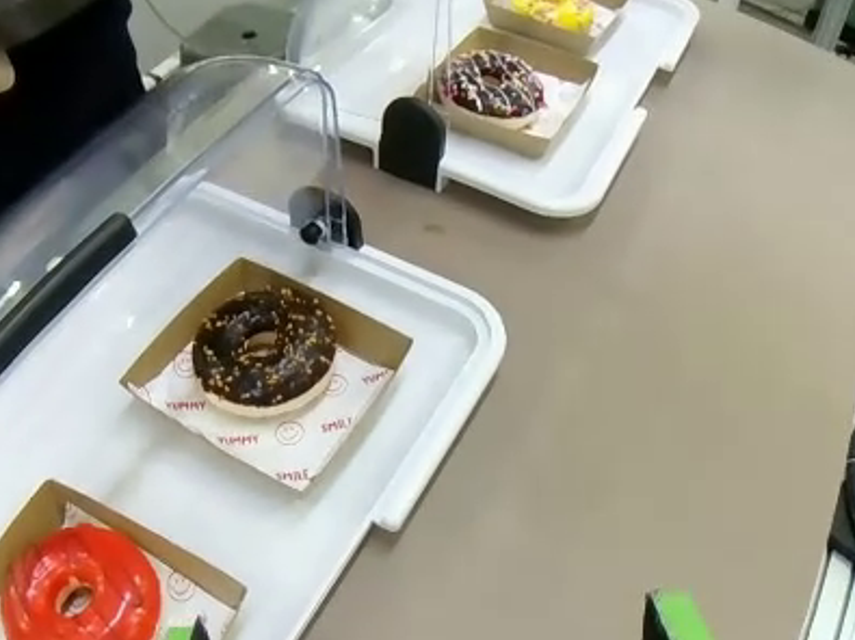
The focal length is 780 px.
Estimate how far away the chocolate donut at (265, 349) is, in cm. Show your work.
Real size ≈ 9.0 cm
Opposite edges: (193, 350), (334, 350)
Apparent size = 334 − 193 = 141 px
Distance = focal length × real size / apparent size = 780 × 9.0 / 141 = 49.8 cm
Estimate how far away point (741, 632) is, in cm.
43.5
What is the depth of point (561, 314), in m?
0.563
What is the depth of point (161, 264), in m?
0.563
